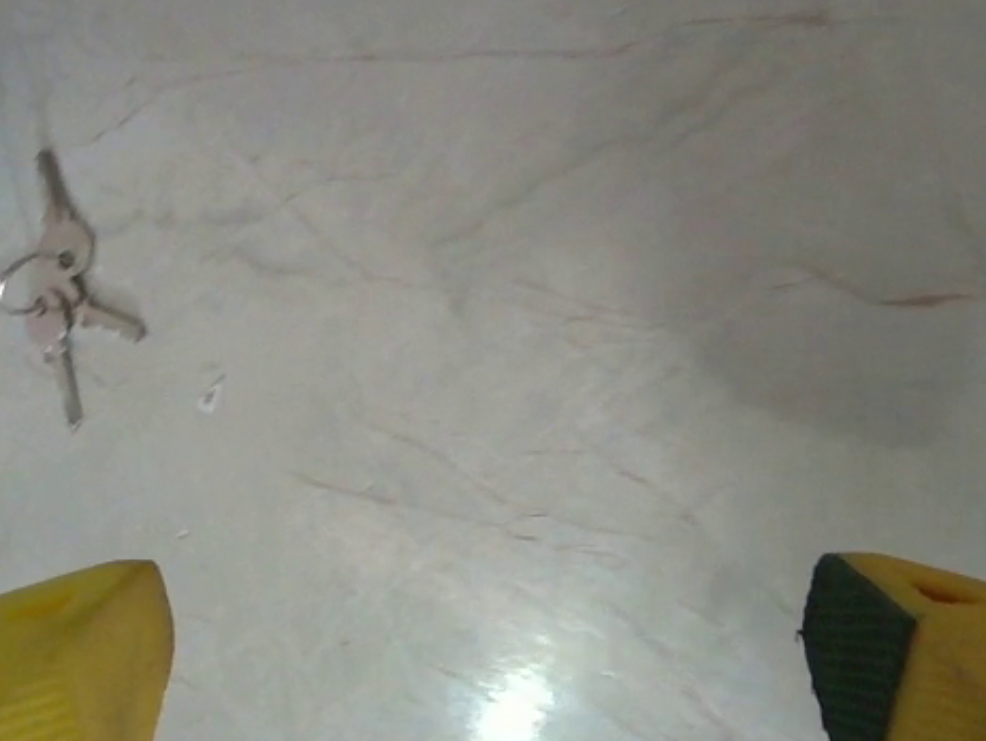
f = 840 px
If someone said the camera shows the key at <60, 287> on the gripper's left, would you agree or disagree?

agree

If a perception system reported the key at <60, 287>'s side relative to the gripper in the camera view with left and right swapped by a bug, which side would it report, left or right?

right

